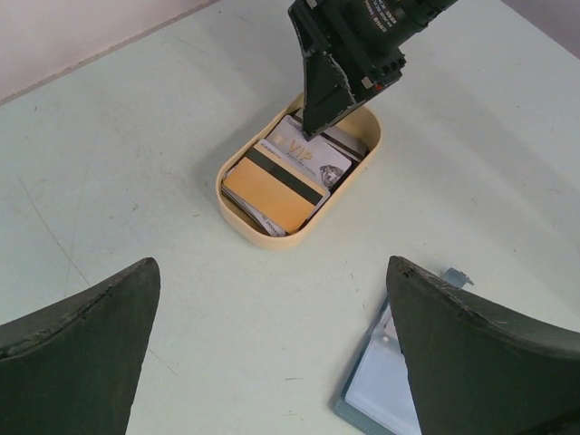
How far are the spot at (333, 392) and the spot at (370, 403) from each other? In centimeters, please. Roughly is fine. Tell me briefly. Estimated: 3 centimeters.
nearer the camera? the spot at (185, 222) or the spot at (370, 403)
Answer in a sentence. The spot at (370, 403) sits closer.
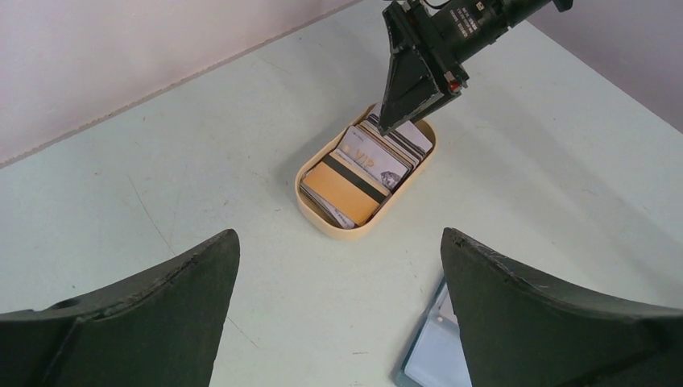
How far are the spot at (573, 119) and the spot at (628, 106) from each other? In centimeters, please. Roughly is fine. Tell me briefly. Estimated: 10 centimeters.
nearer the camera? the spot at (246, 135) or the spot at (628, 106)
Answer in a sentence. The spot at (246, 135) sits closer.
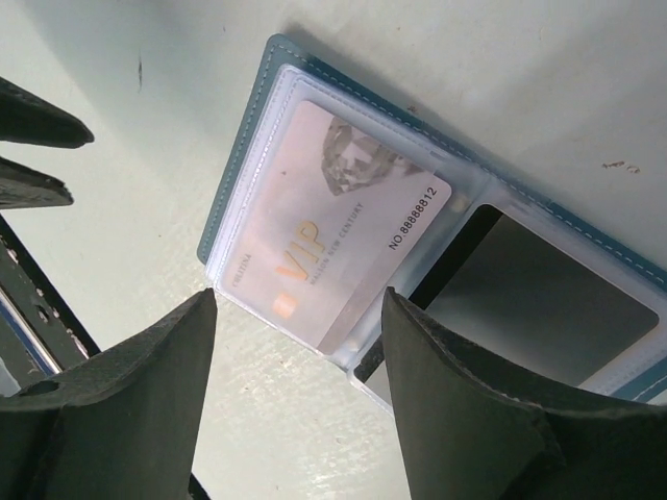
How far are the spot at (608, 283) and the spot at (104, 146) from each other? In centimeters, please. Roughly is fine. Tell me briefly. Estimated: 21 centimeters.
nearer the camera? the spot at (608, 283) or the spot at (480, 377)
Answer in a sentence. The spot at (480, 377) sits closer.
